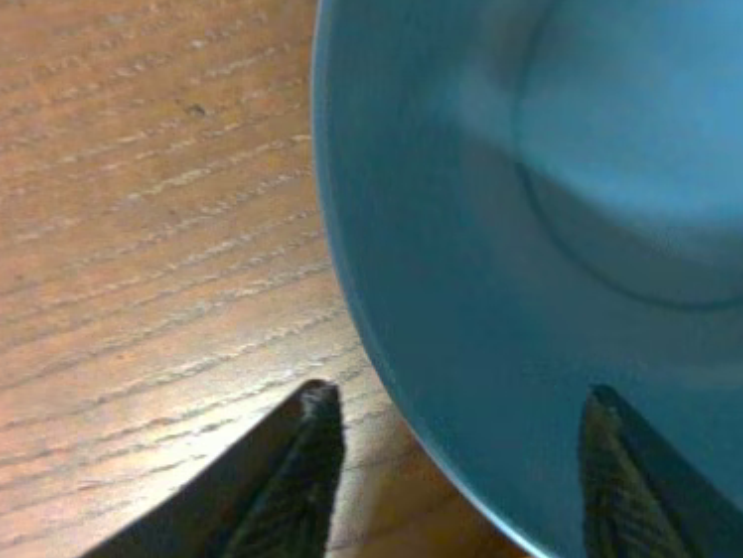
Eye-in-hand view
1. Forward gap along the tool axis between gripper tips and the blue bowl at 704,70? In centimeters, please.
8.4
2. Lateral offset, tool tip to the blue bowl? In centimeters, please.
right 6.1
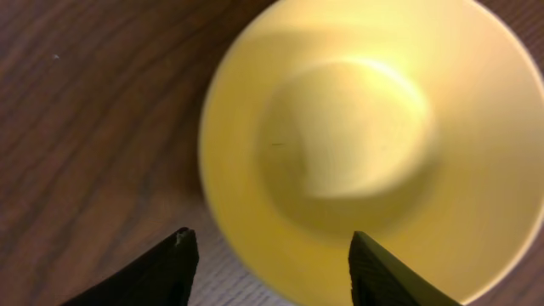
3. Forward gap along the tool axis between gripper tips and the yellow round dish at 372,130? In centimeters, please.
5.8
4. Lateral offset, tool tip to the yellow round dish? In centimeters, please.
right 5.1
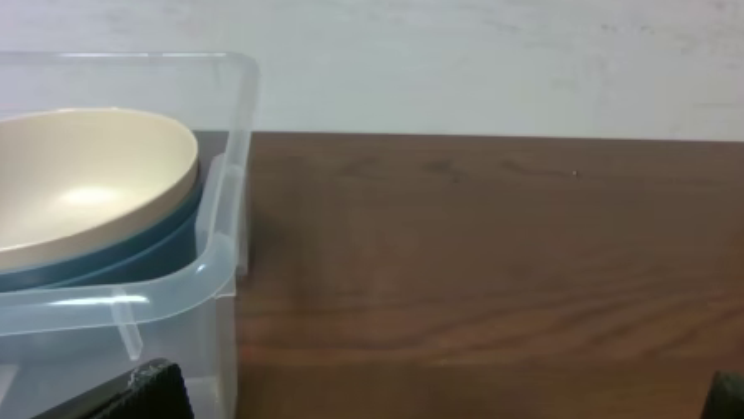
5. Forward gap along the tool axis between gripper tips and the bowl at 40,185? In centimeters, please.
25.1
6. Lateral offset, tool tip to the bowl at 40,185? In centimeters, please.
left 26.0
